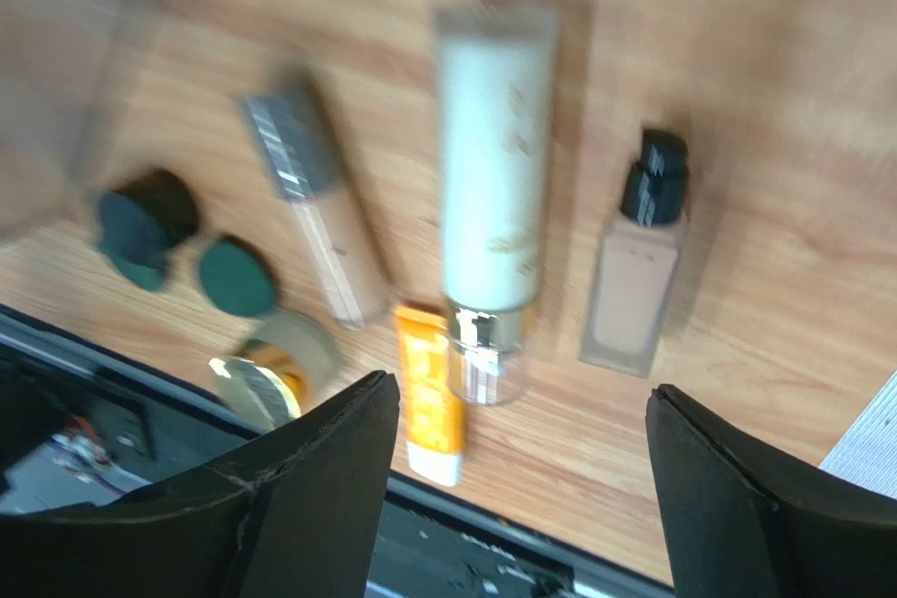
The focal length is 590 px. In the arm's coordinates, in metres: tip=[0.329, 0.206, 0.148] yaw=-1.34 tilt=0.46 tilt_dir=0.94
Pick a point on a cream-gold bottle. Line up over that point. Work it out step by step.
Cream-gold bottle: pixel (493, 176)
Spot straight below the gripper: (596, 247)
Error right in the picture ~ -0.038 m
Error up in the picture ~ 0.028 m
Picture right, in the arm's axes = (cos(yaw), sin(yaw)) = (cos(-1.34), sin(-1.34)) = (0.229, -0.973)
Picture up, in the arm's axes = (-sin(yaw), cos(yaw)) = (0.973, 0.229)
Move = error right * picture right + error up * picture up = -0.038 * (0.229, -0.973) + 0.028 * (0.973, 0.229) = (0.019, 0.043) m
Target = tip + move = (0.329, 0.206) + (0.019, 0.043) = (0.348, 0.249) m
Length of the move = sqrt(0.019**2 + 0.043**2) = 0.047 m
Lined up to begin with (within 0.02 m)? 0.047 >= 0.02, so no
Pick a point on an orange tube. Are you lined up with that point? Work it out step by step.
Orange tube: pixel (427, 394)
Spot straight below the gripper: (596, 247)
Error right in the picture ~ -0.094 m
Error up in the picture ~ -0.108 m
Picture right, in the arm's axes = (cos(yaw), sin(yaw)) = (cos(-1.34), sin(-1.34)) = (0.229, -0.973)
Picture up, in the arm's axes = (-sin(yaw), cos(yaw)) = (0.973, 0.229)
Move = error right * picture right + error up * picture up = -0.094 * (0.229, -0.973) + (-0.108) * (0.973, 0.229) = (-0.127, 0.067) m
Target = tip + move = (0.329, 0.206) + (-0.127, 0.067) = (0.202, 0.273) m
Length of the move = sqrt((-0.127)**2 + 0.067**2) = 0.144 m
Lined up (within 0.02 m)? 0.144 >= 0.02, so no
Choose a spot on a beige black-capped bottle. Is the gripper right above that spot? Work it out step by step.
Beige black-capped bottle: pixel (629, 284)
Spot straight below the gripper: (596, 247)
Error right in the picture ~ 0.014 m
Error up in the picture ~ -0.014 m
Picture right, in the arm's axes = (cos(yaw), sin(yaw)) = (cos(-1.34), sin(-1.34)) = (0.229, -0.973)
Picture up, in the arm's axes = (-sin(yaw), cos(yaw)) = (0.973, 0.229)
Move = error right * picture right + error up * picture up = 0.014 * (0.229, -0.973) + (-0.014) * (0.973, 0.229) = (-0.010, -0.017) m
Target = tip + move = (0.329, 0.206) + (-0.010, -0.017) = (0.319, 0.189) m
Length of the move = sqrt((-0.010)**2 + (-0.017)**2) = 0.01972 m
Lined up (within 0.02 m)? 0.01972 < 0.02, so yes
